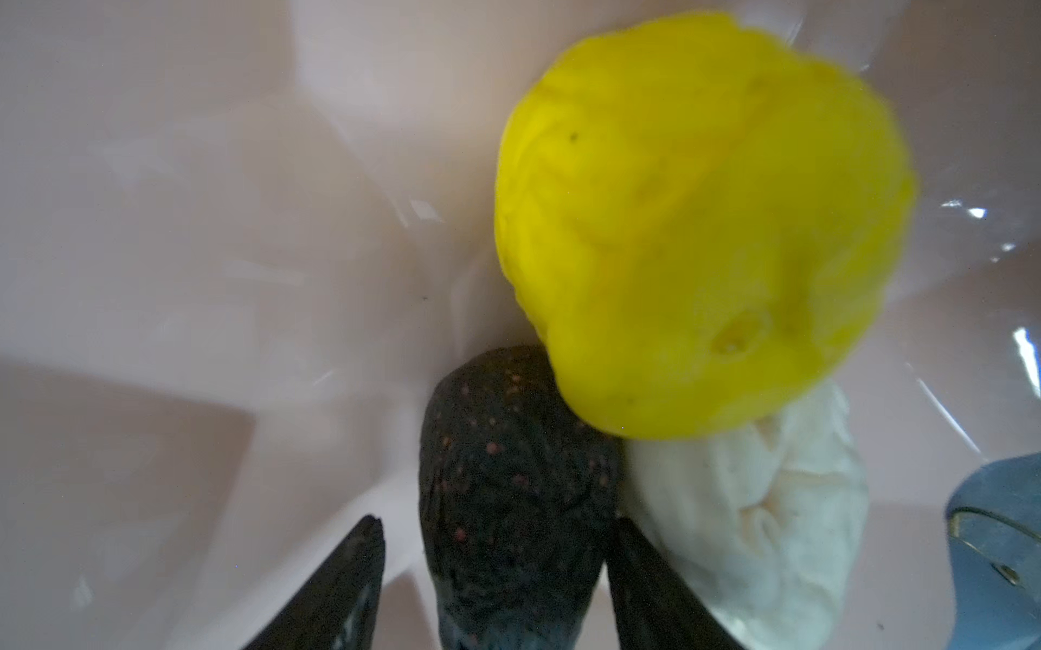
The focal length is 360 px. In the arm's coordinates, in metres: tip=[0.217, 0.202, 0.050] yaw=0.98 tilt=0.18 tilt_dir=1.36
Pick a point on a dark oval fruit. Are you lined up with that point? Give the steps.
Dark oval fruit: pixel (507, 478)
Where the gripper would land: (494, 534)
Gap right in the picture ~ 0.001 m
Gap up in the picture ~ 0.027 m
Picture right, in the arm's axes = (cos(yaw), sin(yaw)) = (cos(0.98), sin(0.98)) = (0.557, 0.830)
Picture up, in the arm's axes = (-sin(yaw), cos(yaw)) = (-0.830, 0.557)
Move = gap right * picture right + gap up * picture up = 0.001 * (0.557, 0.830) + 0.027 * (-0.830, 0.557) = (-0.022, 0.016) m
Target = tip + move = (0.217, 0.202) + (-0.022, 0.016) = (0.195, 0.218) m
Distance to move = sqrt((-0.022)**2 + 0.016**2) = 0.027 m
Lined up (within 0.02 m)? 0.027 >= 0.02, so no
